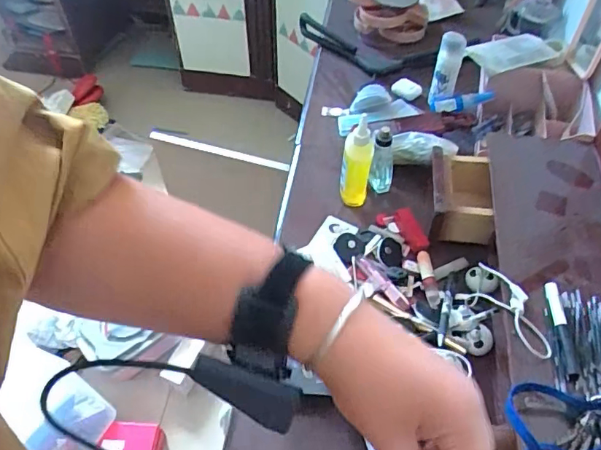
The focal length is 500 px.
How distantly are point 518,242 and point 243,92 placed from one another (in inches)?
62.12

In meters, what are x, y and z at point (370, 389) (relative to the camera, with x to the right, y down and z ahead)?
(0.041, 0.097, 0.296)

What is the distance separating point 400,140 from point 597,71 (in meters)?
0.33

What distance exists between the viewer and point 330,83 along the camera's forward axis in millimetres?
1043

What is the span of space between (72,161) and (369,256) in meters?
0.52

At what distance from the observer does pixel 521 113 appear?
0.91m

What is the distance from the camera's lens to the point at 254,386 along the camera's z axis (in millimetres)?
311

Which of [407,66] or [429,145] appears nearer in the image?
[429,145]

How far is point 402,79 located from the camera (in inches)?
39.84

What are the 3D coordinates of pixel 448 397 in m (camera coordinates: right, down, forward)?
(0.084, 0.098, 0.285)

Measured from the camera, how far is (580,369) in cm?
54.9

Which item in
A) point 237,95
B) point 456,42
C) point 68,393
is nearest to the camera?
point 456,42

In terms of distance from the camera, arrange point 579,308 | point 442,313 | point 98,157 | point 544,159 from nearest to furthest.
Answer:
1. point 98,157
2. point 579,308
3. point 442,313
4. point 544,159

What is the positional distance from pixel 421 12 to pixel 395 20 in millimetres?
56

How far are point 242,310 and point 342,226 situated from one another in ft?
1.65

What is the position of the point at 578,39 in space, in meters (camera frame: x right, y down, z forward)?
(0.490, -0.328, 0.891)

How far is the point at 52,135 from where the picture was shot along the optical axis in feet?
1.02

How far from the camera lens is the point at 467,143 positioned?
870 mm

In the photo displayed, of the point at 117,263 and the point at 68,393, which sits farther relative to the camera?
the point at 68,393

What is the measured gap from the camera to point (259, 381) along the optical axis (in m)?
0.31

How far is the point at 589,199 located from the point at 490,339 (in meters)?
0.24

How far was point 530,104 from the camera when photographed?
889 millimetres

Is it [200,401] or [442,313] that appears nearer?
[442,313]
